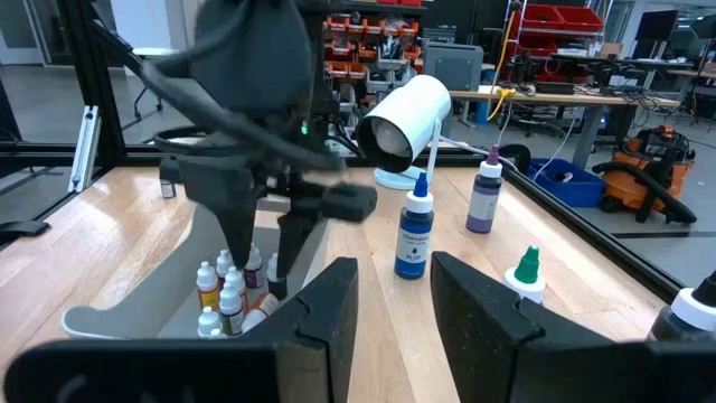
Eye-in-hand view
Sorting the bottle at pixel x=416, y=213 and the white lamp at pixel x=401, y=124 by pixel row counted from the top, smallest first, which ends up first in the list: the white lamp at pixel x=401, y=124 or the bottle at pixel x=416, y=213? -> the white lamp
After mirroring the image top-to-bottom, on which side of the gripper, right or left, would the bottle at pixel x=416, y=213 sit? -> right
